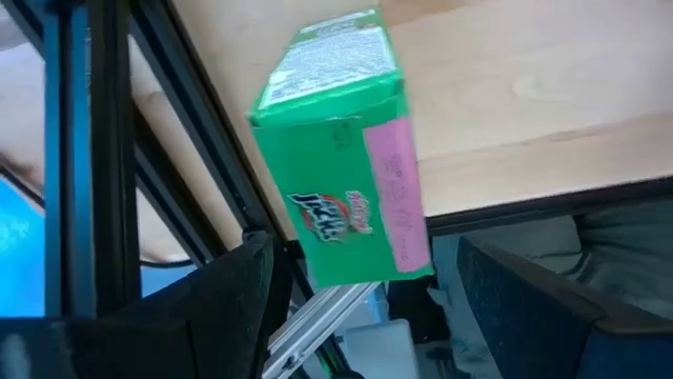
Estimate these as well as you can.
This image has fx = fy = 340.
### does the gripper need to shift left to line up with the green box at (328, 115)
Yes.

### What's the camera depth reading for the green box? (in millimeters) Use a full sentence.
In camera coordinates, the green box has a depth of 82 millimeters.

### Using the camera on my hand, how far up or down is the green box from where I point? (in millimeters) Use a full sentence.
The up/down move of the end effector in its own frame that lines it up with the green box is 45 millimeters up.

